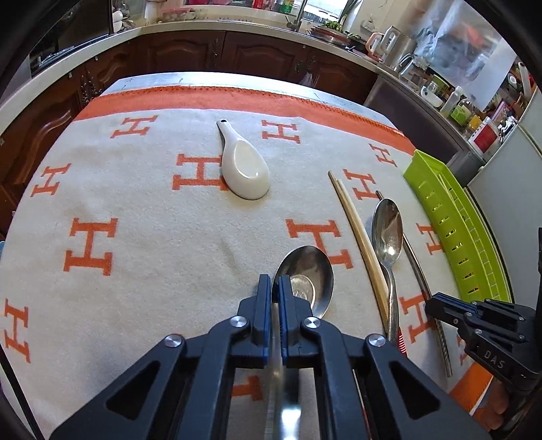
Prompt: Is the steel spoon @ (305, 276) further away from the camera than the surface at (267, 395)? Answer in JSON.
Response: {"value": true}

Prompt: Roughly how far is the spot @ (136, 210) from the white ceramic spoon @ (245, 169) in the actual scene? Give it in metres. Roughly is fine. Answer in JSON.
Response: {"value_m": 0.09}

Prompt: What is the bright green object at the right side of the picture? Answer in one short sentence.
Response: It is a green container, like a bin or basket.

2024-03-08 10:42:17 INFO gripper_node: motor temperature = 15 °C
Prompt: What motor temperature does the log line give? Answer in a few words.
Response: 15 °C

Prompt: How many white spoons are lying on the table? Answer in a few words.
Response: One white spoon

Prompt: How far is the white ceramic spoon @ (245, 169) from where the picture was taken? Give it in metres. Roughly is fine. Answer in JSON.
Response: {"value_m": 0.16}

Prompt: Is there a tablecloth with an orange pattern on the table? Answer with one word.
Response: Yes

